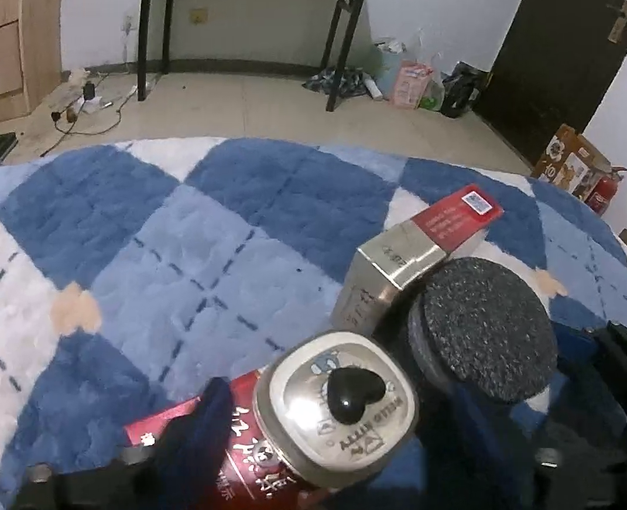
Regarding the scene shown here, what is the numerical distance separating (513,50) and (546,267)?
82.67 inches

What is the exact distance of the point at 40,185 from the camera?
0.639ft

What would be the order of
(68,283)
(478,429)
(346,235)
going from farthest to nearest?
(346,235), (68,283), (478,429)

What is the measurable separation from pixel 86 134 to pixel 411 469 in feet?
4.746

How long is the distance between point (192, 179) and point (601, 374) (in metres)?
0.279

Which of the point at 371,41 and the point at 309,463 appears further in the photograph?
the point at 371,41

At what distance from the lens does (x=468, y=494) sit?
12.6 cm

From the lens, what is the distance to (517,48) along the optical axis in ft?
5.275

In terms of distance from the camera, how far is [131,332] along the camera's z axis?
148mm

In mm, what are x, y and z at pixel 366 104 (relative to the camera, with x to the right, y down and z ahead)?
(253, -762, 1703)

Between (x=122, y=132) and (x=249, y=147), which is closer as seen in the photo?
(x=249, y=147)

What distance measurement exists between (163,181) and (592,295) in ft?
1.110

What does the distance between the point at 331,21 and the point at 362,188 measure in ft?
5.961

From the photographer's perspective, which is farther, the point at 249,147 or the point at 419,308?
the point at 249,147

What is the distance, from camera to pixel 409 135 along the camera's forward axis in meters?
1.562

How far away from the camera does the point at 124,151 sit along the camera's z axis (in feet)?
0.751

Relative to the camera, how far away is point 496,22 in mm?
1617

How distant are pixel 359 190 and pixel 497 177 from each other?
17.2 cm

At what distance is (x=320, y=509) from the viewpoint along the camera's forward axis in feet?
0.381

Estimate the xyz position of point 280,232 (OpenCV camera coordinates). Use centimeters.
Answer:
(-1.8, -1.3, 20.2)

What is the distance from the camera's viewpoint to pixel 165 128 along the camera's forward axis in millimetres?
1219

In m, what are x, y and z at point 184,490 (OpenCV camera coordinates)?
(-0.033, 0.057, 0.072)

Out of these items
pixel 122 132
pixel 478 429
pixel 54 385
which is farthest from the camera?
pixel 122 132
